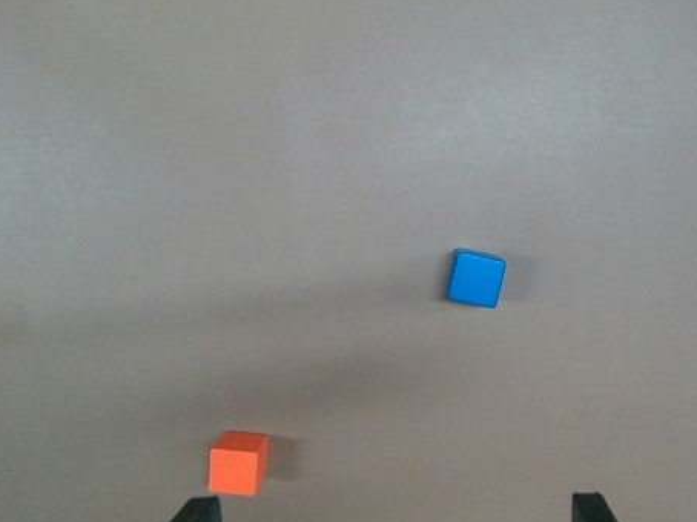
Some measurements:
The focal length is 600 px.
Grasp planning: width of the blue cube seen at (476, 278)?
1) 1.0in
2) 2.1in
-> 2)
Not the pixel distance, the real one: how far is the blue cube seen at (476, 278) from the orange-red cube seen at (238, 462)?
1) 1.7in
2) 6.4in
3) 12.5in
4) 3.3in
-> 3)
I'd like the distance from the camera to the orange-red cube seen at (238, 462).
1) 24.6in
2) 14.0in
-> 1)
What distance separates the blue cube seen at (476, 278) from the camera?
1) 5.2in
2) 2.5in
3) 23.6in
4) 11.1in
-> 3)
